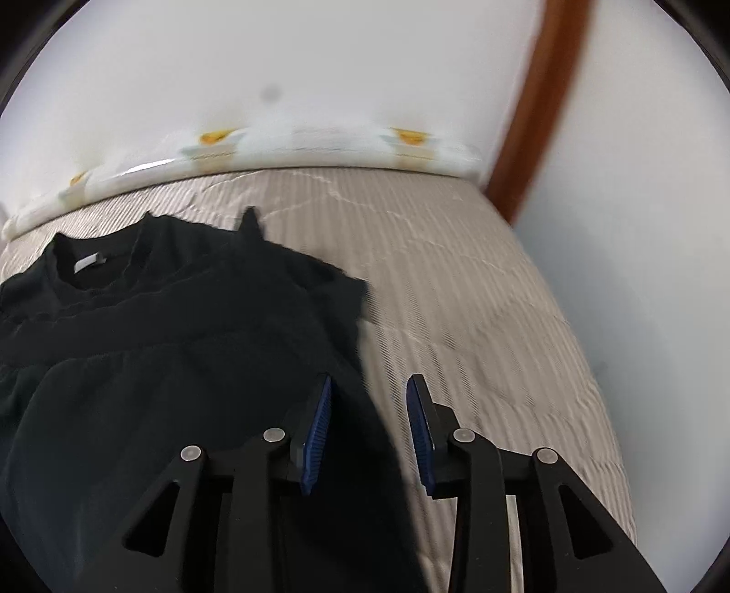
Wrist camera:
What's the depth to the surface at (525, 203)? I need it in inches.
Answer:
16.4 in
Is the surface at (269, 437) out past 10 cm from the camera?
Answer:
No
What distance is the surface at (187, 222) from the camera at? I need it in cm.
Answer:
19.4 cm
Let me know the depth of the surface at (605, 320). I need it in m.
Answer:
0.284 m
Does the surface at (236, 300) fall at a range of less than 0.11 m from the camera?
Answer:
No
